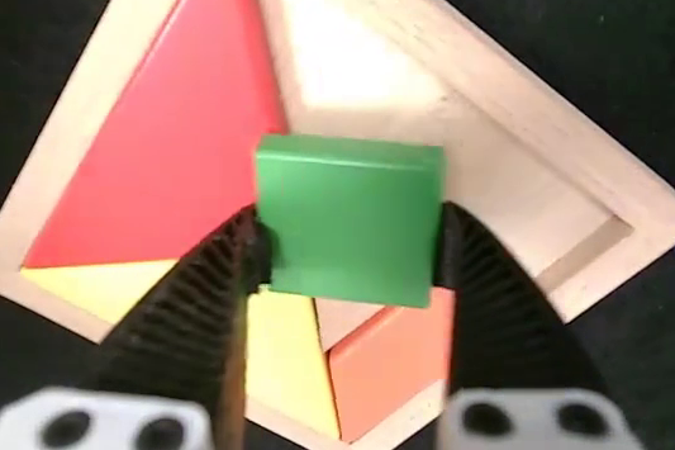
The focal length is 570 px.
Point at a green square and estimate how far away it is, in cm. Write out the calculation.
Pixel: (350, 207)
Edges: (258, 210), (437, 228)
Span in the image = √((437 - 258)² + (228 - 210)²) = 180 px
True span ≈ 3.8 cm
Distance from the camera = focal length × true span / span in the image = 570 × 3.8 / 180 = 12.0 cm
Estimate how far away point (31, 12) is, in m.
0.116
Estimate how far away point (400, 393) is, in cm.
16.5
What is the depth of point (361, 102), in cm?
12.4
